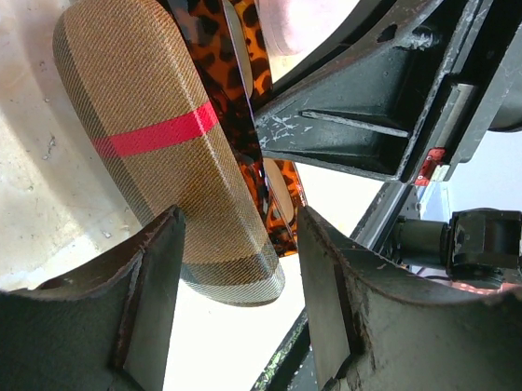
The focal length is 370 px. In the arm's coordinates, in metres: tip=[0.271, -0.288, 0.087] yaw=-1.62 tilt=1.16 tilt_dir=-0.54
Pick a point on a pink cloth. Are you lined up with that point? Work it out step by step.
Pink cloth: pixel (305, 2)
Going straight down, the gripper lands at: (240, 214)
Offset right in the image ≈ 0.107 m
Offset up in the image ≈ 0.147 m
Image right, in the arm's axes = (cos(yaw), sin(yaw)) = (cos(-1.62), sin(-1.62)) = (-0.049, -0.999)
Image up, in the arm's axes = (-sin(yaw), cos(yaw)) = (0.999, -0.049)
Move = offset right × image right + offset up × image up = 0.107 × (-0.049, -0.999) + 0.147 × (0.999, -0.049) = (0.142, -0.114) m
New position = tip + move = (0.271, -0.288) + (0.142, -0.114) = (0.413, -0.402) m
Length of the move = √(0.142² + (-0.114)²) = 0.182 m
Lined up (within 0.02 m)? 0.182 ≥ 0.02, so no
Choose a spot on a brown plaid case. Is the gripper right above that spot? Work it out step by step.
Brown plaid case: pixel (129, 76)
Going straight down, the gripper lands at: (240, 214)
Offset right in the image ≈ -0.046 m
Offset up in the image ≈ 0.050 m
Image right, in the arm's axes = (cos(yaw), sin(yaw)) = (cos(-1.62), sin(-1.62)) = (-0.049, -0.999)
Image up, in the arm's axes = (-sin(yaw), cos(yaw)) = (0.999, -0.049)
Move = offset right × image right + offset up × image up = -0.046 × (-0.049, -0.999) + 0.050 × (0.999, -0.049) = (0.052, 0.044) m
New position = tip + move = (0.271, -0.288) + (0.052, 0.044) = (0.323, -0.244) m
Length of the move = √(0.052² + 0.044²) = 0.068 m
Lined up (within 0.02 m)? 0.068 ≥ 0.02, so no
